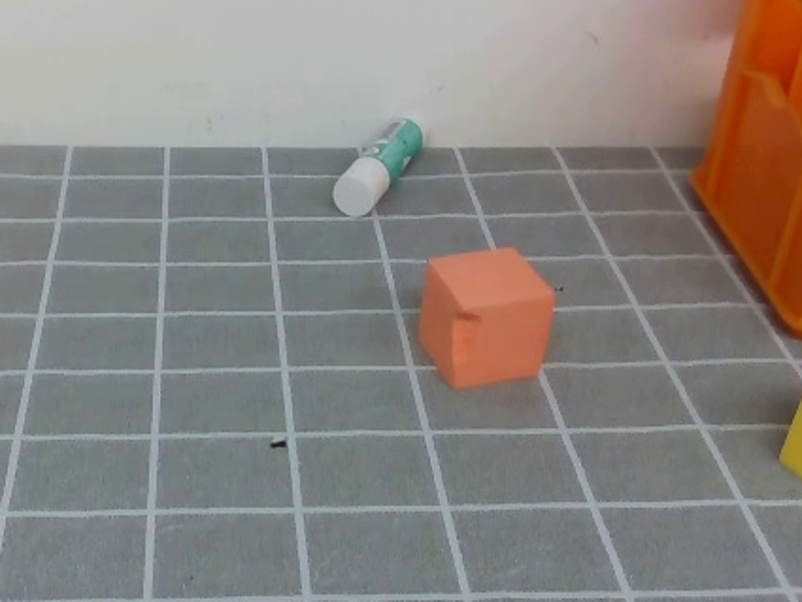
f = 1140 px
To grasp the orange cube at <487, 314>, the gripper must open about 5 cm.
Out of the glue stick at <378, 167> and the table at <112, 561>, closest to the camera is the table.
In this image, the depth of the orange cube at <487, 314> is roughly 41 cm.
